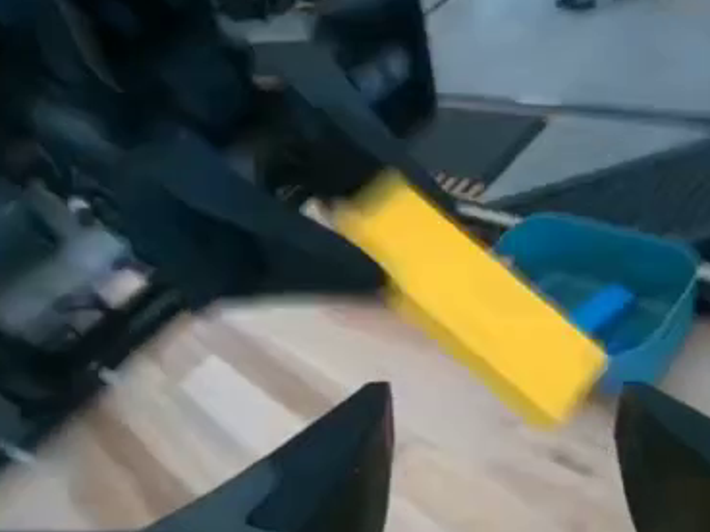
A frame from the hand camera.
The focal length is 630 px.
- Answer right or left: which side of the blue bin at (641, 272) is the gripper on in the image?
= left
- Relative to the yellow bar block at (475, 320), is the blue bin at (641, 272) closer to or farther from the camera?
= farther
- Relative to the blue bin at (641, 272), which way is the yellow bar block at (475, 320) in the photo: right or left?
= left
